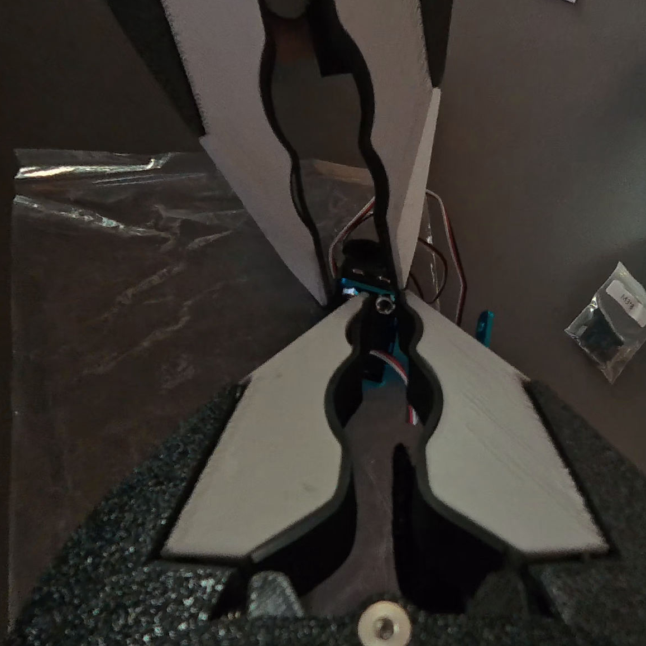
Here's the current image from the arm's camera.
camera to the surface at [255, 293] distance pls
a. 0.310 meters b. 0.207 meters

b. 0.207 meters

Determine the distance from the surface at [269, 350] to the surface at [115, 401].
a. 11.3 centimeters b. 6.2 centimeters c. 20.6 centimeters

b. 6.2 centimeters

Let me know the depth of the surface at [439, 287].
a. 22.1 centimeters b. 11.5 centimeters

a. 22.1 centimeters

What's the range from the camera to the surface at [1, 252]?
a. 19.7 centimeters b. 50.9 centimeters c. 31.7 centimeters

a. 19.7 centimeters

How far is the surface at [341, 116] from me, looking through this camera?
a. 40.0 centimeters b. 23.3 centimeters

b. 23.3 centimeters

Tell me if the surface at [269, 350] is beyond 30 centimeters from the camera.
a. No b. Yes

a. No

